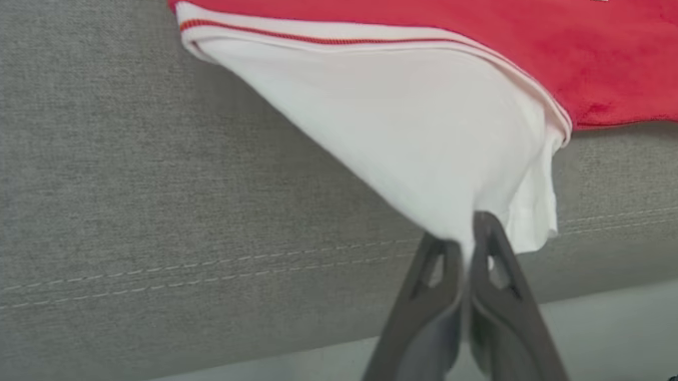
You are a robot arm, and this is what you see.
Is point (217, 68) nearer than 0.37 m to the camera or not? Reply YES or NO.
YES.

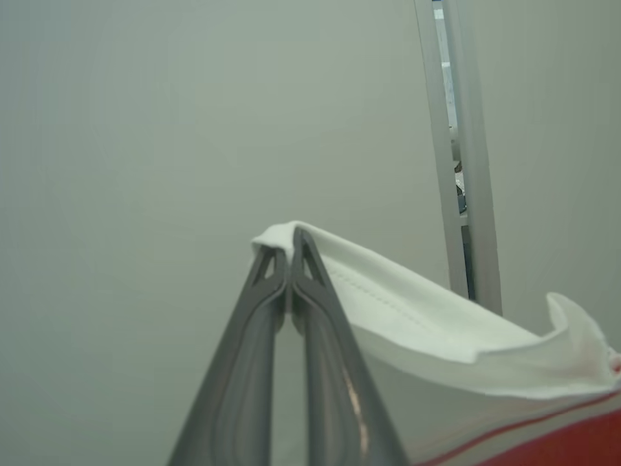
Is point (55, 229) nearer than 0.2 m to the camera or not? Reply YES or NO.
NO.

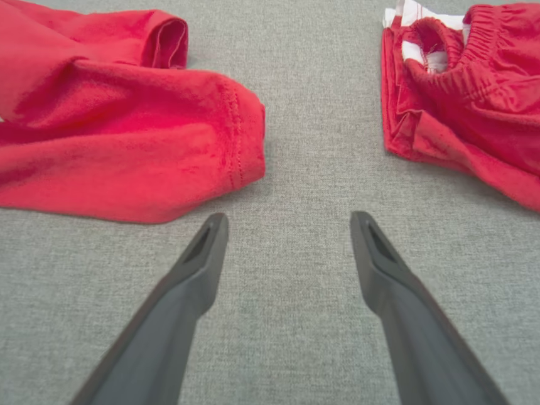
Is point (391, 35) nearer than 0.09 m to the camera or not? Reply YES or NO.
NO.

